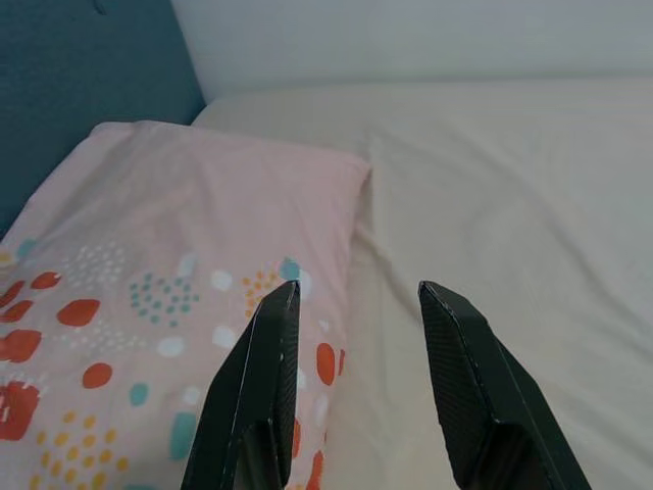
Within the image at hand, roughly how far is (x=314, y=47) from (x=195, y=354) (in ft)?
2.300

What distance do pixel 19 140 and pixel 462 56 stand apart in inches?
29.79

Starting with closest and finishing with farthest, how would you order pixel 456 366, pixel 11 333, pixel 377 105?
pixel 456 366 < pixel 11 333 < pixel 377 105

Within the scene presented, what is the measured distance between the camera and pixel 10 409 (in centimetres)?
27.8

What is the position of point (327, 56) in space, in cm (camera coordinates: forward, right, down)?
(83.2, -0.6, -37.9)

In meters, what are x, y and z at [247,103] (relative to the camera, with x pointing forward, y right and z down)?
(0.866, -0.174, -0.295)

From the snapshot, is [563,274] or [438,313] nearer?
[438,313]

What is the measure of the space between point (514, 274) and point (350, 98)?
1.668 feet

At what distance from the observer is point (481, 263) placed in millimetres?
499

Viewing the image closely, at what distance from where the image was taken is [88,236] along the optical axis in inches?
16.53

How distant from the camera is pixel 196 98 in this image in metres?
0.854

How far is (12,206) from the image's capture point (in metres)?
0.452

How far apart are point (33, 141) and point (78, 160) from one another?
0.169 feet

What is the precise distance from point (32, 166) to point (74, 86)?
0.133m

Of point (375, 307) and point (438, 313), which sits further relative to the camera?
point (375, 307)

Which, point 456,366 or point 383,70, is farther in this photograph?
point 383,70

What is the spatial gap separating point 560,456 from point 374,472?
13.18 inches

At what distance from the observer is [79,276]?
0.374 metres

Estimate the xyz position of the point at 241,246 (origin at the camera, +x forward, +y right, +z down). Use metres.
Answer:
(0.404, -0.087, 0.003)

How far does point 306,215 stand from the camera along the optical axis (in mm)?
469

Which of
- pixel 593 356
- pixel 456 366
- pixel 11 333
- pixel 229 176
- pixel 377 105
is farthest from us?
pixel 377 105

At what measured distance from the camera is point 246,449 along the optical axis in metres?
0.065

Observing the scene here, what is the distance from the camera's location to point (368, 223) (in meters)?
0.572
